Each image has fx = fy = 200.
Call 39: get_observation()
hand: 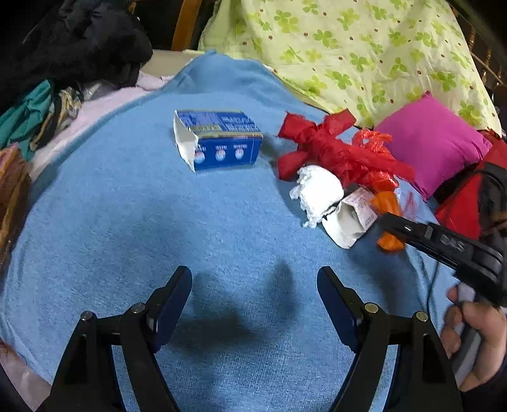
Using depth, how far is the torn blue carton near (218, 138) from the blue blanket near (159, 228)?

Roughly 0.11 metres.

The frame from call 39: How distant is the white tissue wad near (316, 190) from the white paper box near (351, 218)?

Roughly 0.05 metres.

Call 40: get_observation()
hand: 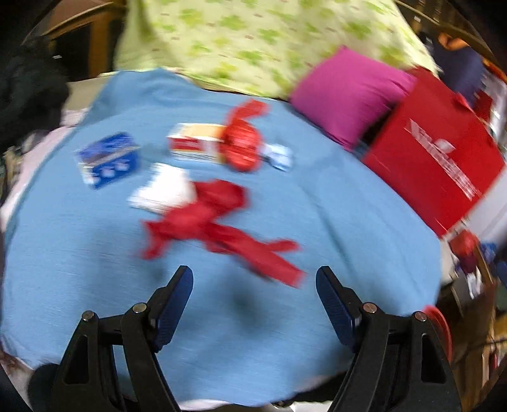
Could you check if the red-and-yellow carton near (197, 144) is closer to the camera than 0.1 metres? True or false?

False.

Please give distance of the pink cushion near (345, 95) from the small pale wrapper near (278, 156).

Roughly 0.36 metres.

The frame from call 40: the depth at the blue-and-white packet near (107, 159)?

Roughly 0.20 metres.

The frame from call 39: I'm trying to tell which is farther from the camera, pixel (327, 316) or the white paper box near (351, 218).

The white paper box near (351, 218).

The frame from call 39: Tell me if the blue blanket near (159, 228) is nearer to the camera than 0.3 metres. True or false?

True.

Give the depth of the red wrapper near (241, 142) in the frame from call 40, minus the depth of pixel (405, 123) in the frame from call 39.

-0.18 metres.

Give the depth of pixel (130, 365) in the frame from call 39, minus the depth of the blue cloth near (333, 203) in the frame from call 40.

-0.26 metres.

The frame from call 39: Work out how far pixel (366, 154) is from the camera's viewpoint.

Roughly 0.20 metres.

